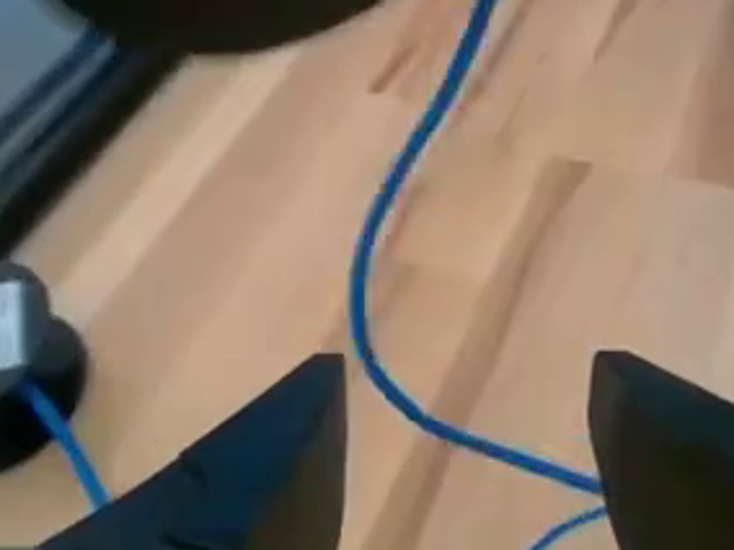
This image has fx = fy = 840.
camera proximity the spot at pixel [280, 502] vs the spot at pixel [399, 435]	the spot at pixel [280, 502]
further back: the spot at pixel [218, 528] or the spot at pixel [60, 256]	the spot at pixel [60, 256]
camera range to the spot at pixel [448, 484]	25.3 cm
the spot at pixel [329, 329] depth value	29.5 cm
